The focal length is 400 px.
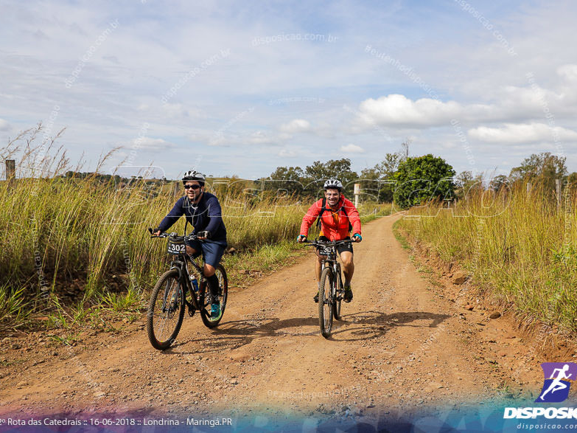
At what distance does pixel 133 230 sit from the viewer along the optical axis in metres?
7.86

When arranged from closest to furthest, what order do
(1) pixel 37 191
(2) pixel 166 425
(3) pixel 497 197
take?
(2) pixel 166 425, (1) pixel 37 191, (3) pixel 497 197

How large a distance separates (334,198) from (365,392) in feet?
9.43

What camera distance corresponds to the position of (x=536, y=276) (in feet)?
17.5

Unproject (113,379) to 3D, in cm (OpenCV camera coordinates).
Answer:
(-173, 161, 401)

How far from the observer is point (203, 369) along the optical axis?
423 centimetres

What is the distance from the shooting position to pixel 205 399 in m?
3.57

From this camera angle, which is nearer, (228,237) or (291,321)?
(291,321)

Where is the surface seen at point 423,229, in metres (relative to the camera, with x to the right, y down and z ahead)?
(5.19, 0.51, 15.23)

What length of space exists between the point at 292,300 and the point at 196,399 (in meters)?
3.68

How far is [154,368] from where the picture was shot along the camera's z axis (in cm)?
425

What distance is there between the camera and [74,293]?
20.9 ft

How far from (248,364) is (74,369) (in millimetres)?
1833

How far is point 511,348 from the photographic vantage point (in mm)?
4723

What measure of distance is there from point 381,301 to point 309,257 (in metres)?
5.54

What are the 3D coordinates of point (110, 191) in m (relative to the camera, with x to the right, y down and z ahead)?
(-3.64, -0.51, 8.34)

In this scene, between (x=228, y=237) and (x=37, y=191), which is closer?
(x=37, y=191)

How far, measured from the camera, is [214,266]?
5.28 m

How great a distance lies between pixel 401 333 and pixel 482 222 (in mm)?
4416

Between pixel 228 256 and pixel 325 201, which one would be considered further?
pixel 228 256

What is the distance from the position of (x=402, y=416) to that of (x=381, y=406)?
0.22 m

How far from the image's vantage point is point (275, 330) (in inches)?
217

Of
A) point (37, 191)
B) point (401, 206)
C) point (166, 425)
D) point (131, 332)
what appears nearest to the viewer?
point (166, 425)
